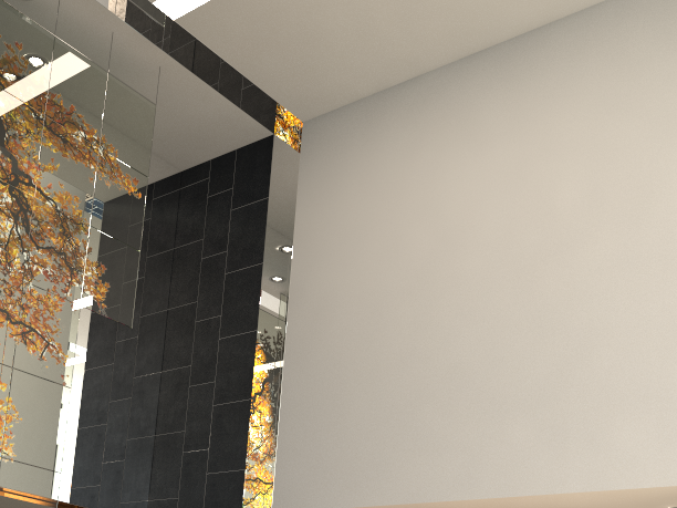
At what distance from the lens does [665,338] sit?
5562mm

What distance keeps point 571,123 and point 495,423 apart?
1940 mm

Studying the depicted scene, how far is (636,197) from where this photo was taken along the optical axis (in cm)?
604

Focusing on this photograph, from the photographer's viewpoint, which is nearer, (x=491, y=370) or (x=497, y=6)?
(x=491, y=370)

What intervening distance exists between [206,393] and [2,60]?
2.79 m

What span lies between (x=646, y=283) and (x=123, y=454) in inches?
162

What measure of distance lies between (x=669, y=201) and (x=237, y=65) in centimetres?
325

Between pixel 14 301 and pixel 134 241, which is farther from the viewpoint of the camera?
pixel 134 241

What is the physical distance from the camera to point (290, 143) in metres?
8.10

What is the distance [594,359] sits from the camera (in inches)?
227

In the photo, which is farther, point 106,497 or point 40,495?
point 106,497

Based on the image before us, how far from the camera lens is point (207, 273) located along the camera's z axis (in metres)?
8.15

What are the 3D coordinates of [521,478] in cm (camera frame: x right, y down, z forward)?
(112, 132, 571)

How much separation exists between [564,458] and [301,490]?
6.46 feet

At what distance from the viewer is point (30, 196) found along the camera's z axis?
6.24 metres

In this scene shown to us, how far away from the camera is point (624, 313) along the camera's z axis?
577 cm

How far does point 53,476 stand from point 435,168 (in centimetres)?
336

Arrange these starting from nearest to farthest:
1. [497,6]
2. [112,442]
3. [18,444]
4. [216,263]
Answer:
[18,444]
[497,6]
[112,442]
[216,263]

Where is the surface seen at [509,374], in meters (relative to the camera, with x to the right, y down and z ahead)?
(1.07, 0.74, 6.06)

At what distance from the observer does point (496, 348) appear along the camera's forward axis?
6193 millimetres

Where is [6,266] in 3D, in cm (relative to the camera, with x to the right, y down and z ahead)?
(-204, 6, 595)

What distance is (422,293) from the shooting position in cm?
672

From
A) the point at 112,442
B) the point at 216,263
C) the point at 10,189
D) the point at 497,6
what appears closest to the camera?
the point at 10,189
